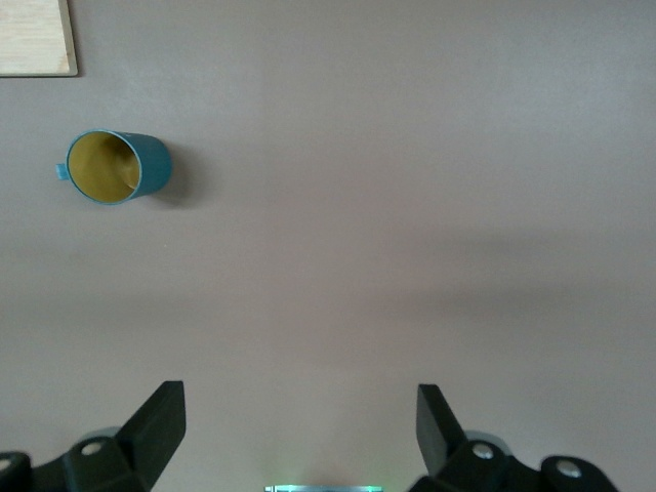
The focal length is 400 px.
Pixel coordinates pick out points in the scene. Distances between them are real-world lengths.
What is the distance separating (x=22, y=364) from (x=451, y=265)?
0.656m

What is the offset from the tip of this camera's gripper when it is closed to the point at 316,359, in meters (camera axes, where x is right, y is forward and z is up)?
(-0.011, 0.429, -0.107)

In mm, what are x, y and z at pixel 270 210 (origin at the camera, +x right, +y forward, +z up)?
(-82, 538, 50)

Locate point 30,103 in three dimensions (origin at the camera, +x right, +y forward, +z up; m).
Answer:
(-0.386, 0.505, 0.186)

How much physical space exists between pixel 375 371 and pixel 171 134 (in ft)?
1.446

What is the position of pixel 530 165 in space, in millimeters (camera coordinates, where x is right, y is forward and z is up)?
(264, 522, 109)

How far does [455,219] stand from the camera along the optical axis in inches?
21.27

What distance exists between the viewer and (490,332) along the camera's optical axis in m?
0.582

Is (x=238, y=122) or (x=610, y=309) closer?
(x=238, y=122)

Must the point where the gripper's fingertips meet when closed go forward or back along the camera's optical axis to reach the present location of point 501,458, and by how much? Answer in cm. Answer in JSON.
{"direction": "back", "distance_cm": 6.3}

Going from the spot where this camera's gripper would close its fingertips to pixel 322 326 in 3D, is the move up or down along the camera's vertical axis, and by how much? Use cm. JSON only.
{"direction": "down", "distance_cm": 5.5}

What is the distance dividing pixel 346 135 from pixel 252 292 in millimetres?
253

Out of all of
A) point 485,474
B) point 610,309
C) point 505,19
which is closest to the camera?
point 485,474

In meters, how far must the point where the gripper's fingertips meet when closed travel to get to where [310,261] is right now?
0.394

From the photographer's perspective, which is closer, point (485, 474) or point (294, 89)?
point (485, 474)

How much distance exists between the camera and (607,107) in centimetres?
50.3

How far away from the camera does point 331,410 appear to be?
0.615 m

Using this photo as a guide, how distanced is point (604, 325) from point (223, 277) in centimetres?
55.9

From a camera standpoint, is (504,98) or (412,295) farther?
(412,295)

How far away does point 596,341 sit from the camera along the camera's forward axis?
58.5 centimetres

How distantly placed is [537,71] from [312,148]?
0.982ft

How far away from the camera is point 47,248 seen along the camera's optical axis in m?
0.552

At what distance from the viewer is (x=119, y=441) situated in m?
0.113

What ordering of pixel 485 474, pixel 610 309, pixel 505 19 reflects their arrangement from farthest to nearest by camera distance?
1. pixel 610 309
2. pixel 505 19
3. pixel 485 474

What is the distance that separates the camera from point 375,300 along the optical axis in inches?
22.43

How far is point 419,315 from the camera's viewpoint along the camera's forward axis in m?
0.575

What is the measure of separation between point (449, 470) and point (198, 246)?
19.88 inches
